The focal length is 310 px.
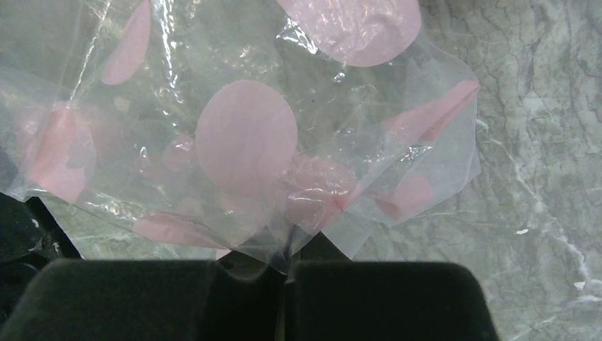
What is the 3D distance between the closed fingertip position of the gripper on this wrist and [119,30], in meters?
0.128

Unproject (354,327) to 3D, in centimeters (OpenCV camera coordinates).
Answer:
(0.5, 1.5, 2.9)

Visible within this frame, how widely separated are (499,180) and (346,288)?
20.3 cm

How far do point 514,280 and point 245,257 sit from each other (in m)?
0.230

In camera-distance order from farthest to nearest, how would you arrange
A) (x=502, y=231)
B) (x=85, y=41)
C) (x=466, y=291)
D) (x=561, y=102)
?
(x=502, y=231) > (x=561, y=102) > (x=85, y=41) > (x=466, y=291)

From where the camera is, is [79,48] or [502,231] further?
[502,231]

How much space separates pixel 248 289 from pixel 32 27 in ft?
0.613

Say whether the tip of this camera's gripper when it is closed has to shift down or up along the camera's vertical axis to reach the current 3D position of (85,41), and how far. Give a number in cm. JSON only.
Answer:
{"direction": "up", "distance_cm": 8.5}

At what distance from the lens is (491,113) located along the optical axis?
180mm

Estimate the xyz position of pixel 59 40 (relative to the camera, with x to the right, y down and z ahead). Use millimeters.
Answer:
(-125, -65, 154)

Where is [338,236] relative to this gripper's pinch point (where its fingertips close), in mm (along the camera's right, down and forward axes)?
(27, 26, 54)

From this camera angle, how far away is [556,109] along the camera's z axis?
182 mm

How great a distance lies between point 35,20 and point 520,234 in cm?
31.1

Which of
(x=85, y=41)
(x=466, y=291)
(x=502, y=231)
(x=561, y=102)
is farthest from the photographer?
(x=502, y=231)

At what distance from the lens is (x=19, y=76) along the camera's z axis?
160 millimetres

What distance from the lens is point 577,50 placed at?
0.171 m

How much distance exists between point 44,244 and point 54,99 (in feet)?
0.294

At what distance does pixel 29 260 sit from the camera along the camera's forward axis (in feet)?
0.614

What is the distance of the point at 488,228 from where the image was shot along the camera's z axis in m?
0.207

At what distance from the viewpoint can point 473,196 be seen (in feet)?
0.650

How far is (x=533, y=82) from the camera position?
176 mm

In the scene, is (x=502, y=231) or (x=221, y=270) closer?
(x=221, y=270)

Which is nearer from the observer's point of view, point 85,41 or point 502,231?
point 85,41

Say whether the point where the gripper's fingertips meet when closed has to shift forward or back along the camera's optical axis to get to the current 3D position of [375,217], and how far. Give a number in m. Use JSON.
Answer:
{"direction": "forward", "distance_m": 0.051}

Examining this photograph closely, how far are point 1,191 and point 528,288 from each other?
0.357 metres

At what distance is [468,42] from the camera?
166mm

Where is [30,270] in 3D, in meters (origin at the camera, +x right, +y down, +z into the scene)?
(-0.168, 0.062, 0.186)
